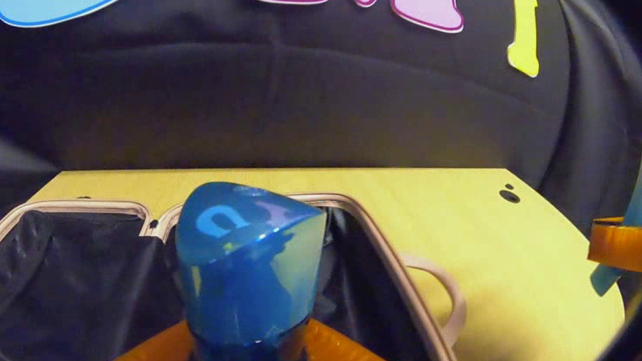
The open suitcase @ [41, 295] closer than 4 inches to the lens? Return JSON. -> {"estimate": false}
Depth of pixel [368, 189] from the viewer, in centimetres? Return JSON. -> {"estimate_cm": 52.4}
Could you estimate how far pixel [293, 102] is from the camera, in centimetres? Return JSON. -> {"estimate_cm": 43.7}
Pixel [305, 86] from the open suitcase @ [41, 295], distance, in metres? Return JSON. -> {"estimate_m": 0.468}
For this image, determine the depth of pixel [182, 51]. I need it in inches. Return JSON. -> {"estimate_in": 12.6}
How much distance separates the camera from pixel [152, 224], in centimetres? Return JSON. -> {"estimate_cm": 25.4}
